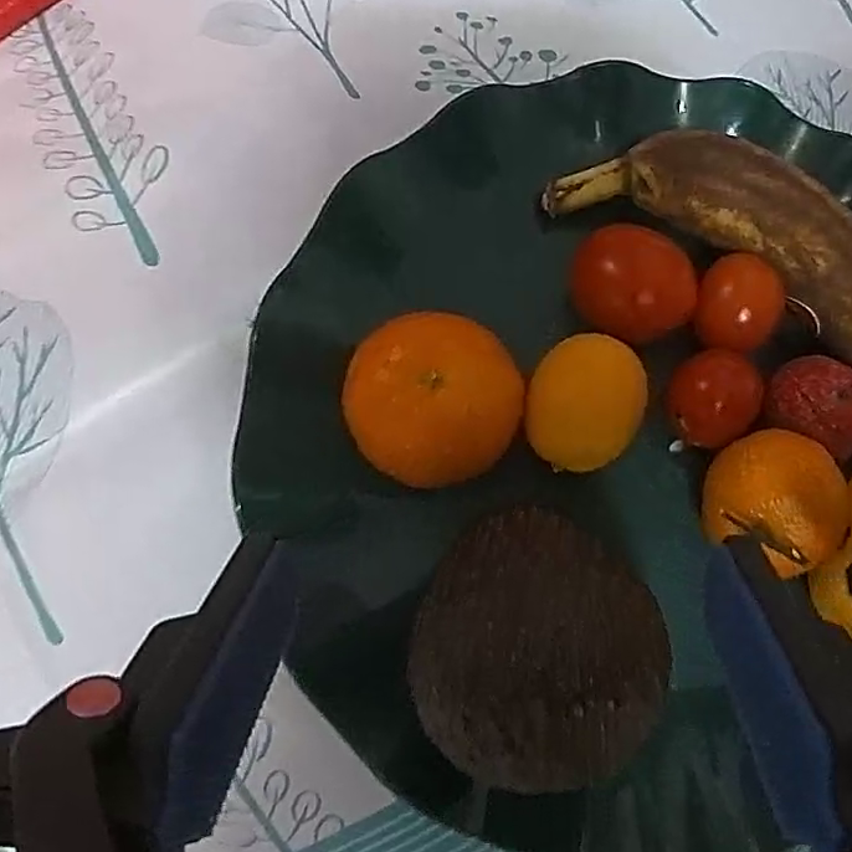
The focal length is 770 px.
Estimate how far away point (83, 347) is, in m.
0.224
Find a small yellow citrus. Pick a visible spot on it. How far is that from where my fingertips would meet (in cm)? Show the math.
Where the fingertips would meet: at (488, 554), depth ≈ 13.1 cm
Small yellow citrus: at (585, 403), depth ≈ 19.4 cm
Forward = object depth - fingertip depth = 19.4 - 13.1 = 6.3 cm
Right of the fingertips ≈ 2.5 cm
Down from the fingertips ≈ -2.3 cm
Total distance = √(forward² + right² + down²) = √(6.3² + 2.5² + (-2.3)²) = 7.2 cm
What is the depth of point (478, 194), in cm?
23.3
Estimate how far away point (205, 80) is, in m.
0.259
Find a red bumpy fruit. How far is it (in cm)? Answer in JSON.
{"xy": [819, 403], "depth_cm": 19.8}
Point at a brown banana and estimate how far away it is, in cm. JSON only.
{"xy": [819, 272], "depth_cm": 20.9}
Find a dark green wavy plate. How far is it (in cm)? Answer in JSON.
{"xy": [371, 210], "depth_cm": 21.9}
